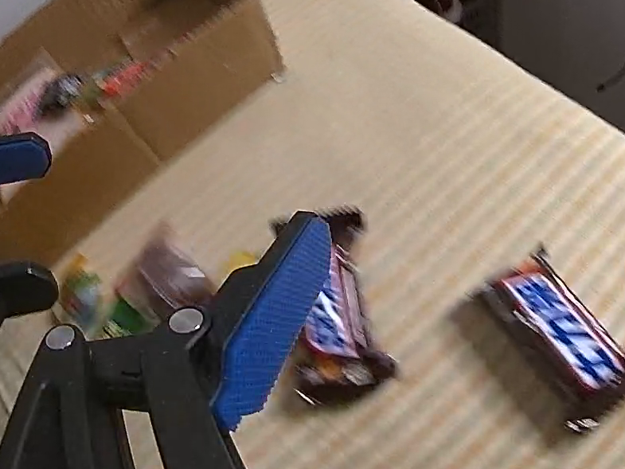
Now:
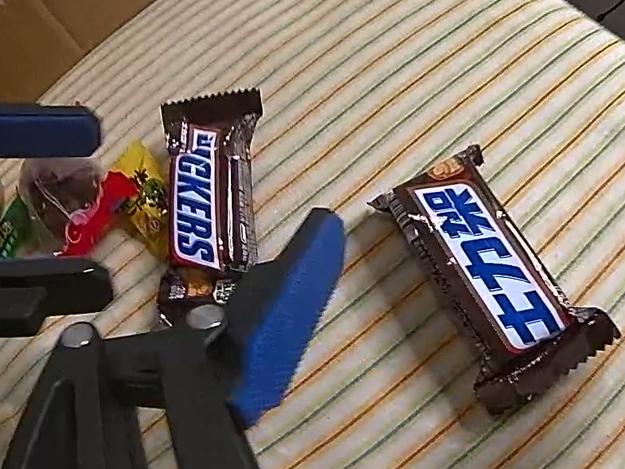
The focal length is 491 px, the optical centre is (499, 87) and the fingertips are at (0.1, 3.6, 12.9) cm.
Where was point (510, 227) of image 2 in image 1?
[576, 303]
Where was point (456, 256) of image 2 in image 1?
[541, 327]
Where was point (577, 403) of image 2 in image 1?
out of view
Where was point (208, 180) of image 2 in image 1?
[333, 287]
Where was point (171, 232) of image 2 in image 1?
[305, 329]
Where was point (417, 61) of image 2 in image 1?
[483, 175]
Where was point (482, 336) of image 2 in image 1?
[567, 382]
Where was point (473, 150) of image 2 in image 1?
[540, 247]
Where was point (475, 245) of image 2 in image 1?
[554, 318]
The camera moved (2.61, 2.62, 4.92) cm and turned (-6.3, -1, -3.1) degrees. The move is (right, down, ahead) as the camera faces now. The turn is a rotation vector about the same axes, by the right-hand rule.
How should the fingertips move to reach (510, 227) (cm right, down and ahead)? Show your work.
In image 1: (576, 303)
Lens distortion: too large to triangulate
Estimated depth: about 13.2 cm
Right of the camera = (x - centre x) * depth / focal length = (510 - 499) * 13.2 / 491 = 0.3 cm
Down from the camera = (y - centre y) * depth / focal length = (227 - 87) * 13.2 / 491 = 3.8 cm
From the fingertips = (right, down, depth) - fingertips = (0.3, 3.8, 13.2) - (0.1, 3.6, 12.9) = (0.2, 0.2, 0.3) cm
Would the fingertips close on that exact spot? yes
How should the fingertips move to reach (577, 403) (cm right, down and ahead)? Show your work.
In image 1: out of view, so can't triangulate
Estimated depth: about 11.7 cm
Right of the camera: about 2.2 cm
Down from the camera: about 9.0 cm
From the fingertips = (right, down, depth) - fingertips = (2.2, 9.0, 11.7) - (0.1, 3.6, 12.9) = (2.1, 5.4, -1.2) cm
Would the fingertips close on that exact spot? no
